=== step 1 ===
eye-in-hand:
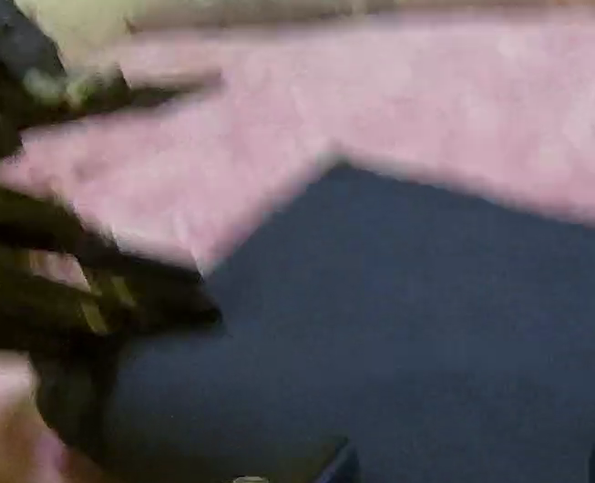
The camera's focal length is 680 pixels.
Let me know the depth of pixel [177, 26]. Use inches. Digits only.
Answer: 44.7
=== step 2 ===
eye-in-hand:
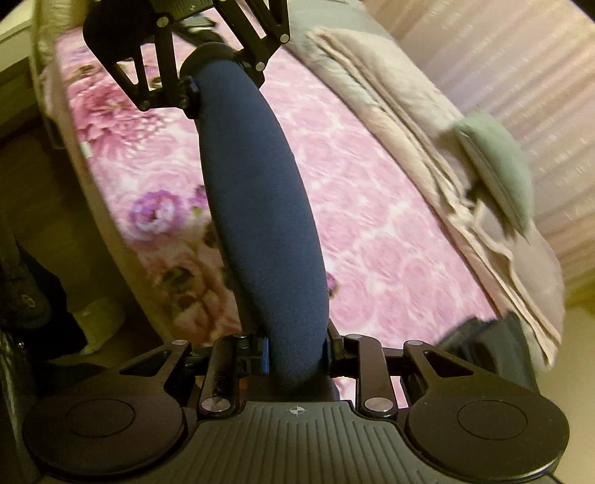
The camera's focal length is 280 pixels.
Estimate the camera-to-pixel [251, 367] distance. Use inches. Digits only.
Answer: 3.6
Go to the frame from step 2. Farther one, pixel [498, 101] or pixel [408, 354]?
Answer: pixel [498, 101]
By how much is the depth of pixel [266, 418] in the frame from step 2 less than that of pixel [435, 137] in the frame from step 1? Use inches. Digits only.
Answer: 18.5
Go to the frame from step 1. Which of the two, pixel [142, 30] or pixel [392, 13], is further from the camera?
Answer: pixel [142, 30]
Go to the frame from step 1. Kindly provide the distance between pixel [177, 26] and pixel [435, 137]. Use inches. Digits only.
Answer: 29.6
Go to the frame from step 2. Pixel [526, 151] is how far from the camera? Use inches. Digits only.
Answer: 47.3
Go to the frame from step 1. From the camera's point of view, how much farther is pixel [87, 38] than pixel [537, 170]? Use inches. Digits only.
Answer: 27.8
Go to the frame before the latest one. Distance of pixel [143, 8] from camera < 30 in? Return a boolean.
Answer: false
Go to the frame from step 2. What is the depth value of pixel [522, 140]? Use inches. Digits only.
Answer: 46.4
